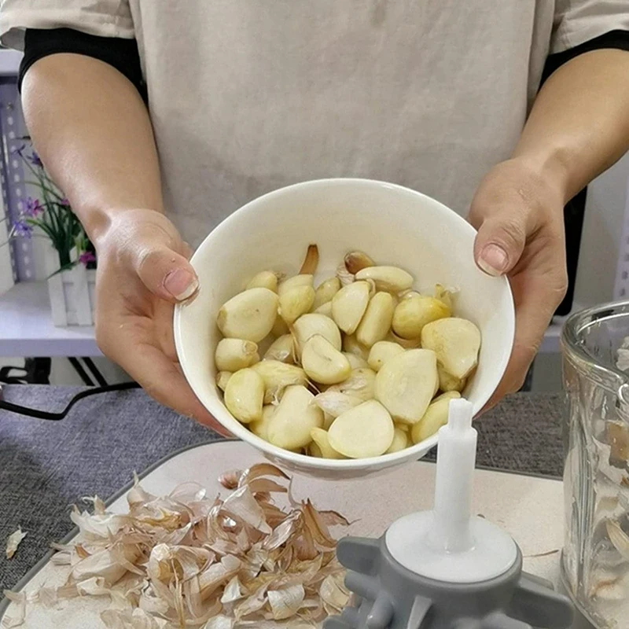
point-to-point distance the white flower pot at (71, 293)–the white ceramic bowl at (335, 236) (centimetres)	52
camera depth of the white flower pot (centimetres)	110
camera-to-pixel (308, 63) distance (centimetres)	74
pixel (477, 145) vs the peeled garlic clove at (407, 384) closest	peeled garlic clove at (407, 384)
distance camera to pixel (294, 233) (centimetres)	62
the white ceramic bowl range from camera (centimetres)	63
